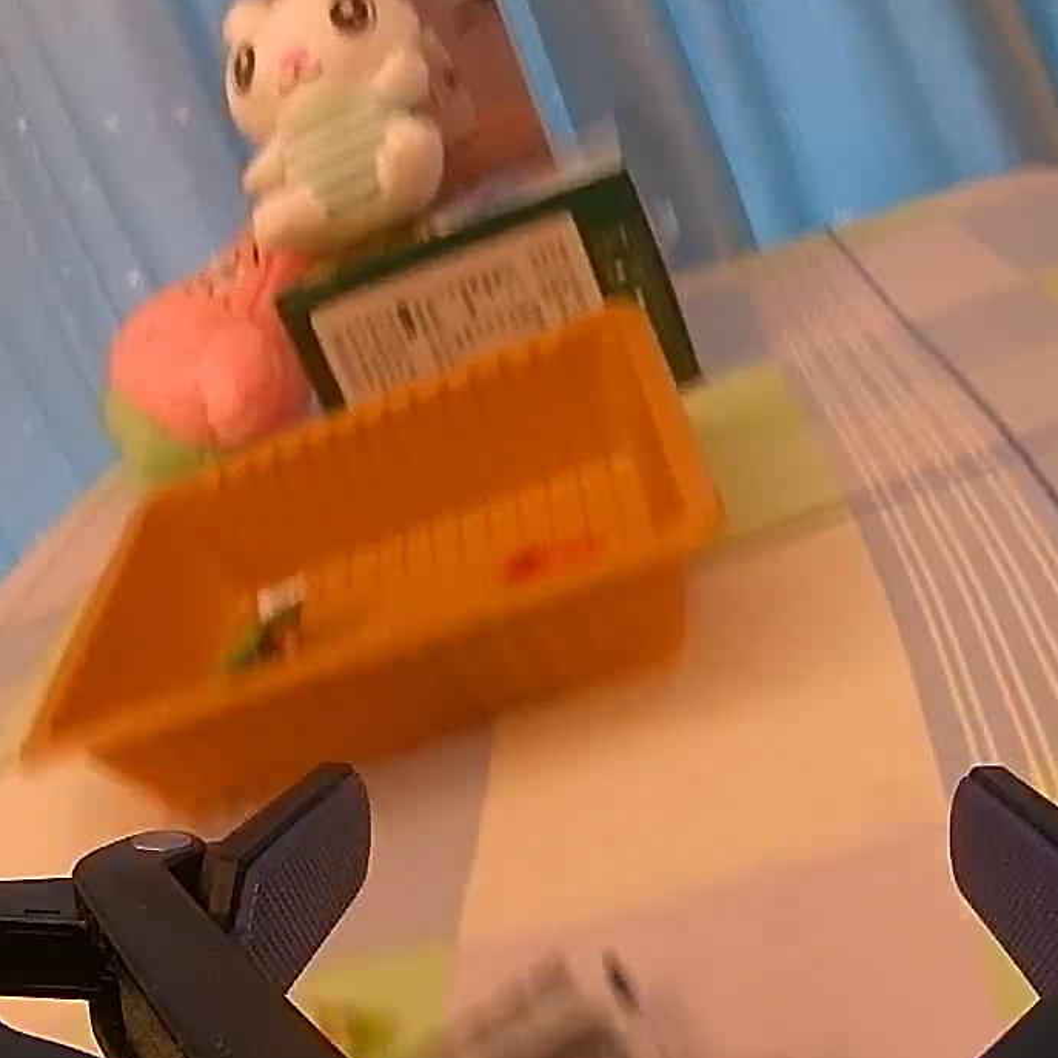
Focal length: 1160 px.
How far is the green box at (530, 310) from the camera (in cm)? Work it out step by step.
Real span ≈ 20.1 cm
Opposite edges: (312, 386), (665, 265)
Apparent span = √((665 − 312)² + (386 − 265)²) = 373 px
Distance from the camera = focal length × real span ÷ apparent span = 1160 × 20.1 ÷ 373 = 62.5 cm
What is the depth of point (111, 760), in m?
0.382
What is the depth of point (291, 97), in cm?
58.8
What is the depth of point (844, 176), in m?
0.903
